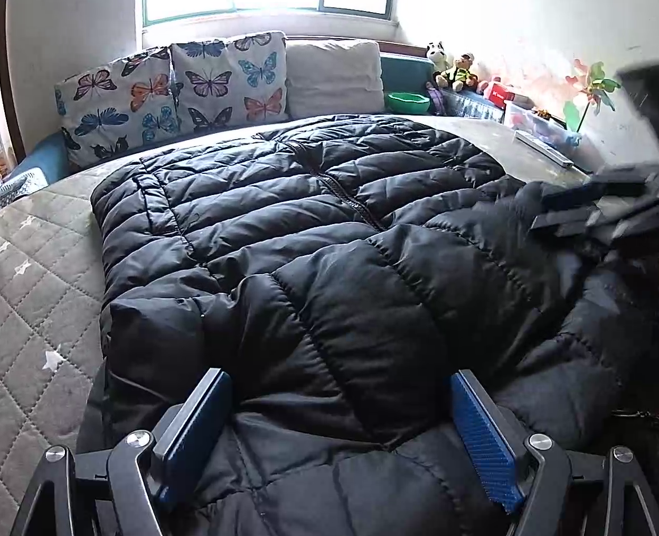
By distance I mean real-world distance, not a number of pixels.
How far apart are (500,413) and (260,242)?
189 millimetres

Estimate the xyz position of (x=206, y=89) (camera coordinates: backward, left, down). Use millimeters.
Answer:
(-1454, 658, -961)

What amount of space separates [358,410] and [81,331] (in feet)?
0.737

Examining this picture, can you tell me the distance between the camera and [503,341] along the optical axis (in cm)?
14.6

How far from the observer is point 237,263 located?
0.208 m

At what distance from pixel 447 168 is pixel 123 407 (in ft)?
1.235

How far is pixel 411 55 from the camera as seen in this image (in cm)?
221.2

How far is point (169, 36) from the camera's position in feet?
5.785

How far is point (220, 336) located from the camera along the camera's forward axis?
147 mm

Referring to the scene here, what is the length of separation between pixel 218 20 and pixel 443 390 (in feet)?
9.190

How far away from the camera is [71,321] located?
0.677 ft

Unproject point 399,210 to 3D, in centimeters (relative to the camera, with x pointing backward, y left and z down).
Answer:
(-28.1, -6.3, -5.2)

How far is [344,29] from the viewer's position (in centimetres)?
227.8

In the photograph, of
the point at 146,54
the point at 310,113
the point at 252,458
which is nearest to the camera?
the point at 252,458

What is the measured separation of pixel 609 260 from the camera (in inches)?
6.59

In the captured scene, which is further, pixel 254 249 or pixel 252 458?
pixel 254 249

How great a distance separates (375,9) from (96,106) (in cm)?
253.8

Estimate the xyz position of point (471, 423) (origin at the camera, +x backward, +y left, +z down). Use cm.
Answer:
(-8.9, -4.6, 5.0)

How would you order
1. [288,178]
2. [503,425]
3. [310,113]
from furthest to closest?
[310,113] → [288,178] → [503,425]

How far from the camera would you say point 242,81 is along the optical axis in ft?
4.967

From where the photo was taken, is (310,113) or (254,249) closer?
(254,249)

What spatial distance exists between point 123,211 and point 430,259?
0.844 feet
